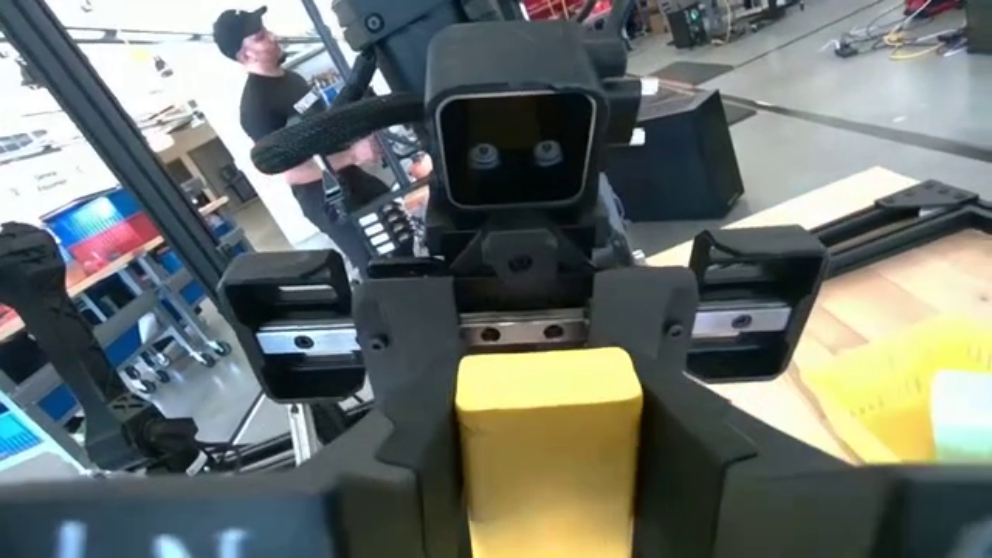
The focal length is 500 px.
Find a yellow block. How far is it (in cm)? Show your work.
Location: (546, 403)
Opposite edges: (462, 453), (636, 453)
Span in the image = 636 - 462 = 174 px
True span ~ 2.8 cm
Depth = focal length * true span / span in the image = 500 * 2.8 / 174 = 8.0 cm
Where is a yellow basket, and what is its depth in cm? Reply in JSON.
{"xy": [870, 388], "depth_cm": 35.6}
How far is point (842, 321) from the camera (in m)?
0.461
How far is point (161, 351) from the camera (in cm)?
375.6
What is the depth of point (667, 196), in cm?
248.0
